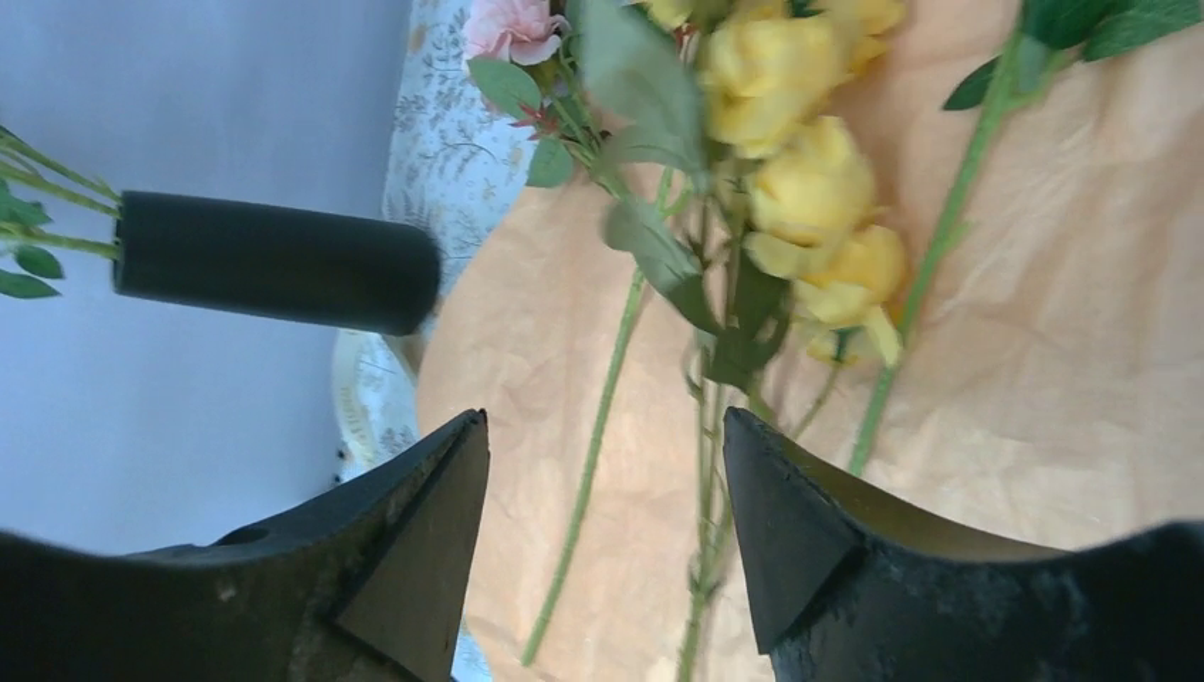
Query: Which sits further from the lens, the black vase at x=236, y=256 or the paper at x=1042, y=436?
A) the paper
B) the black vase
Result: B) the black vase
